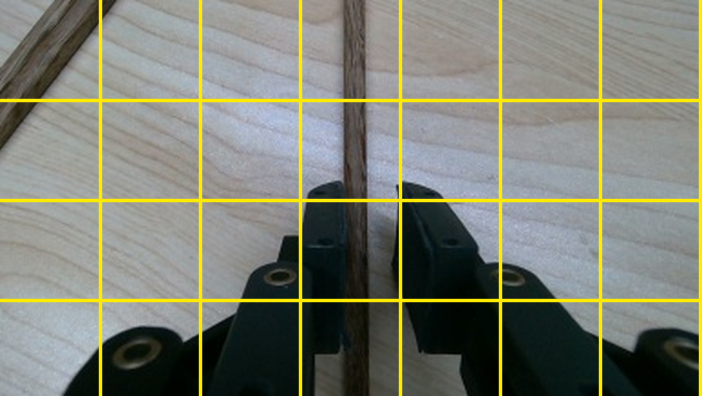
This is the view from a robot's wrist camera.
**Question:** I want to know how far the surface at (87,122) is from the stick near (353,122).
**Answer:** 3.3 in

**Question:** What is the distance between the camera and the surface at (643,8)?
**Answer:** 5.7 in

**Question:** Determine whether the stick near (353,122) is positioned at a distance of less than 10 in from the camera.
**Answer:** yes

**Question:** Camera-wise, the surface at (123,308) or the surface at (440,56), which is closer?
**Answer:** the surface at (123,308)

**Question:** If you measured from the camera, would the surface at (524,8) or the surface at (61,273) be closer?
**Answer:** the surface at (61,273)

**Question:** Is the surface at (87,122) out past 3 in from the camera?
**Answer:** yes

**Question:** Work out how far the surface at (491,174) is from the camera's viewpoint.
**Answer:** 4.8 in

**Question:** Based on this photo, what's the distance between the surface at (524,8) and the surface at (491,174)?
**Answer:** 2.6 in

